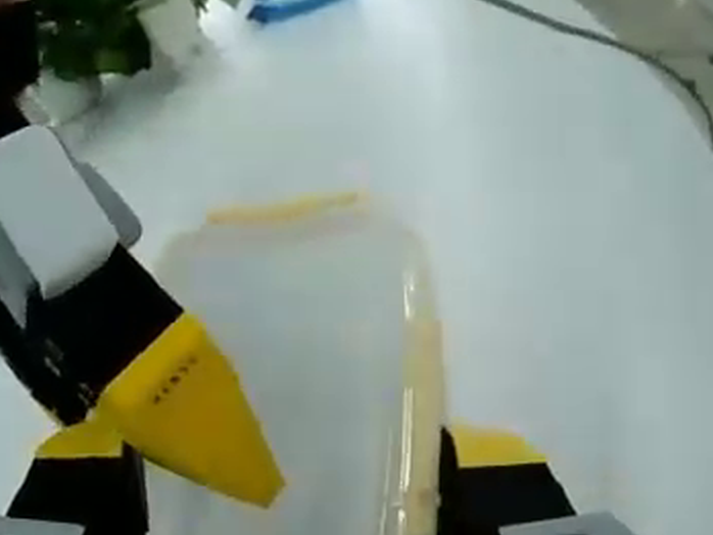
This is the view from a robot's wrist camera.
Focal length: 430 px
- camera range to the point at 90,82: 56.6 centimeters
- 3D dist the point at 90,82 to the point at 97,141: 18.8 centimeters
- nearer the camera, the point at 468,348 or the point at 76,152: the point at 468,348
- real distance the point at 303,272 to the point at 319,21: 43.0 centimeters
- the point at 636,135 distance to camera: 23.9 centimeters
